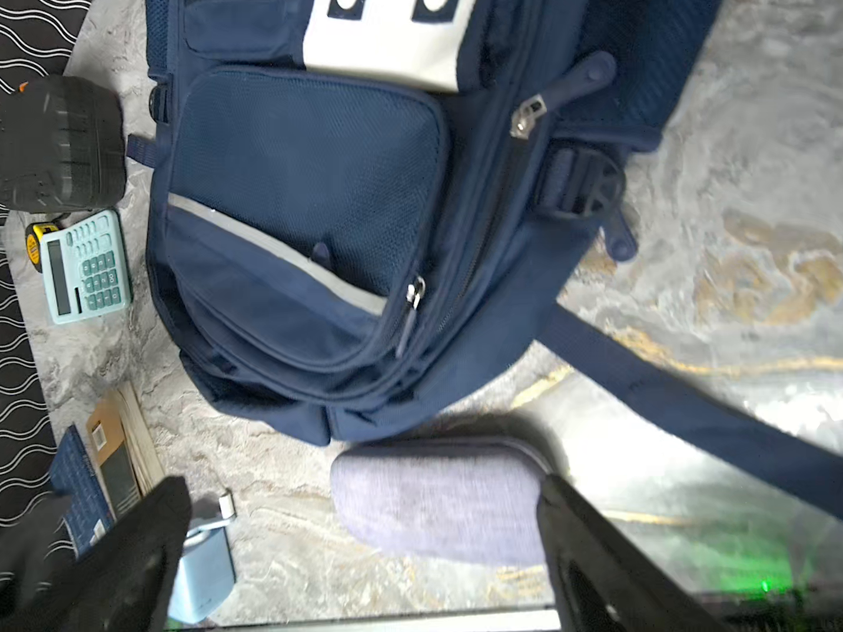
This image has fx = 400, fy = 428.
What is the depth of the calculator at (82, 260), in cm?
49.7
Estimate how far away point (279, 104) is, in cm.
23.8
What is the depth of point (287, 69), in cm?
23.8
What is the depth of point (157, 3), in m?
0.33
